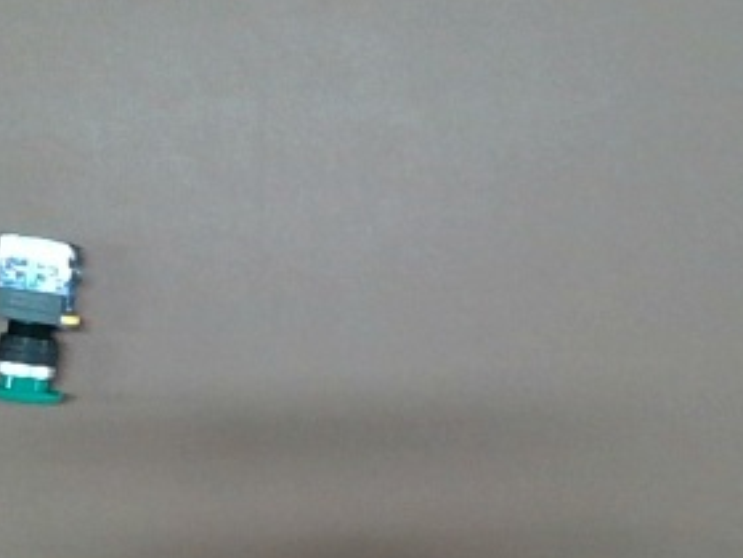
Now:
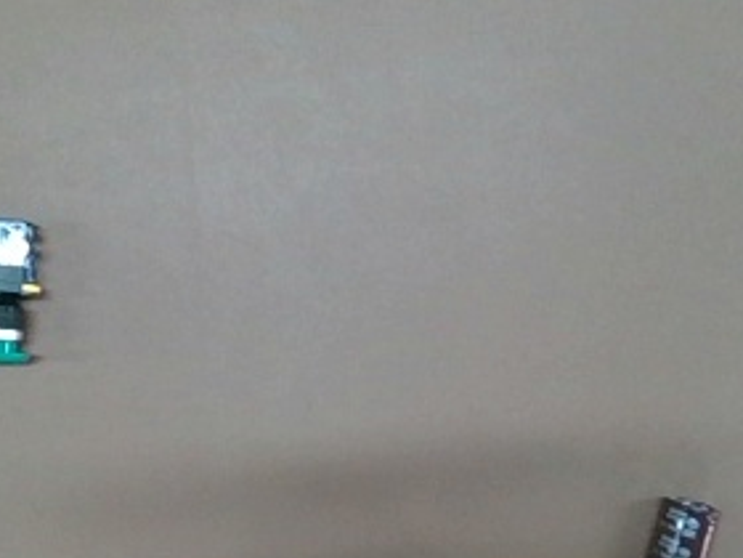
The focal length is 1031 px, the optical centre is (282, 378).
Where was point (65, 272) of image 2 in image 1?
[108, 301]
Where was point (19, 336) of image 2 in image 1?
[52, 373]
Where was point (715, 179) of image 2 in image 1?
out of view
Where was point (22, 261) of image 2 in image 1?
[61, 289]
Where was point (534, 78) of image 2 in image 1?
[661, 121]
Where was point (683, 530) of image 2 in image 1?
out of view
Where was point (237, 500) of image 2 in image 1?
out of view
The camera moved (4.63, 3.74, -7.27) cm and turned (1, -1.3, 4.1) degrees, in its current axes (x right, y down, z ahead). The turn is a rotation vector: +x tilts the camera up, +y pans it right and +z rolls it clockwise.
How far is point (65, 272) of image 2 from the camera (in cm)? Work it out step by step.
Same point in image 1: (108, 301)
Lens distortion: small
Corrected for the turn = (108, 301) rotated by (-1, 1.3, -4.1) degrees = (128, 331)
Parallax in x = 128 - 65 = 63 px
Pixels from centre = 128 - 282 = -154 px
Depth = (focal length × move right - pixels from centre × move ahead) / parallax = (1031 × 4.63 - (-154) × (-7.27)) / 63 = (4773.53 - 1119.58) / 63 = 3653.95 / 63 = 58.0 cm
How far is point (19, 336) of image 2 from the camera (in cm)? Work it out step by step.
Same point in image 1: (52, 373)
Lens distortion: small
Corrected for the turn = (52, 373) rotated by (-1, 1.3, -4.1) degrees = (77, 407)
Parallax in y = 407 - 336 = 71 px
Pixels from centre = 407 - 378 = 29 px
Depth = (focal length × move down - pixels from centre × move ahead) / parallax = (1031 × 3.74 - 29 × (-7.27)) / 71 = (3855.94 - (-210.83)) / 71 = 4066.77 / 71 = 57.3 cm
